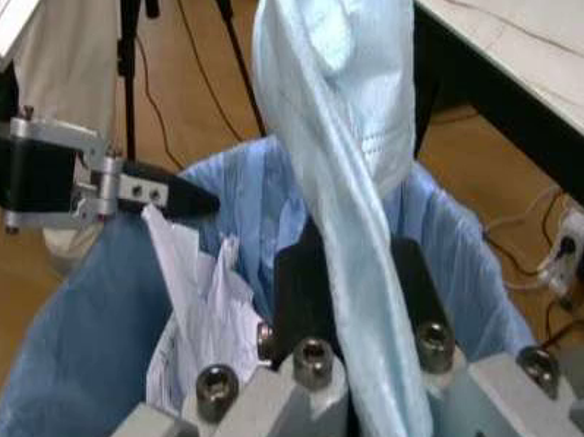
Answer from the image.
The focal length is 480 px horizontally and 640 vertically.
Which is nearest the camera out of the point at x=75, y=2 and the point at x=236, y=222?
Between the point at x=236, y=222 and the point at x=75, y=2, the nearer to the camera turns out to be the point at x=236, y=222.
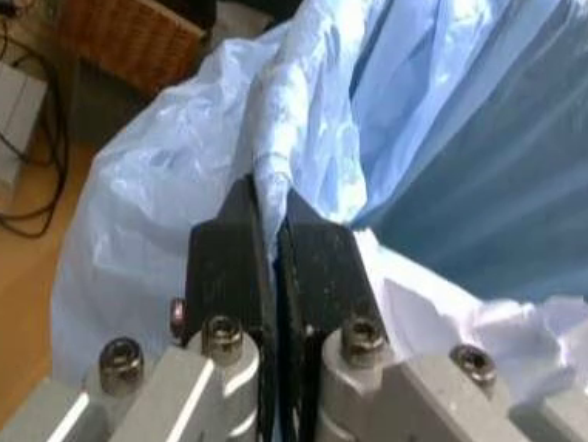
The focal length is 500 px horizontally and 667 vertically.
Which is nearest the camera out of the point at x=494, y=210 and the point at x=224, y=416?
Between the point at x=224, y=416 and the point at x=494, y=210, the nearer to the camera turns out to be the point at x=224, y=416.
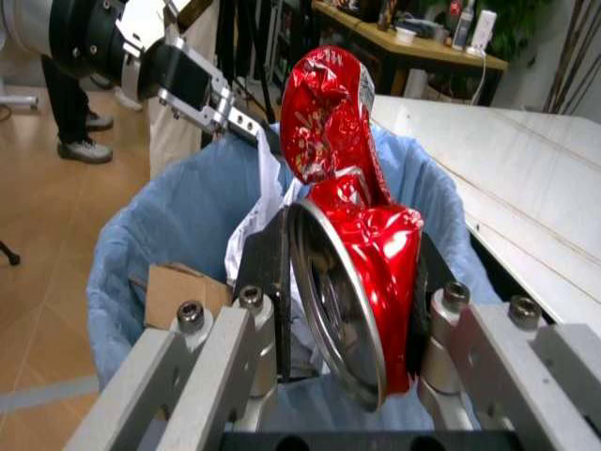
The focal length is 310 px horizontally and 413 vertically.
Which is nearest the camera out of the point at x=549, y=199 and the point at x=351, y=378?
Between the point at x=351, y=378 and the point at x=549, y=199, the nearer to the camera turns out to be the point at x=351, y=378.
